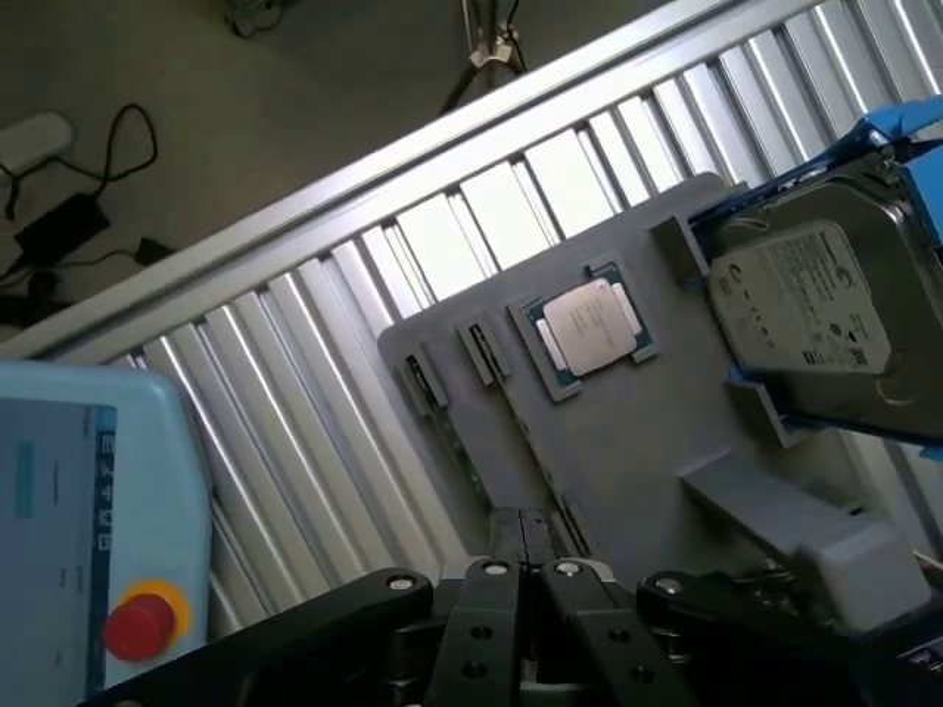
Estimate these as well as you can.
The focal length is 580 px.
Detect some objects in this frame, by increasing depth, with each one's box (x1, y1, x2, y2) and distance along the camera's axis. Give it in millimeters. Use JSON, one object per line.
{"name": "gray plastic tray", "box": [380, 175, 863, 583], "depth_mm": 320}
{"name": "black tripod", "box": [439, 0, 527, 115], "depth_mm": 780}
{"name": "white plastic device", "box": [0, 112, 74, 186], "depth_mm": 1165}
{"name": "black power adapter", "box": [7, 193, 111, 274], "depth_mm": 1185}

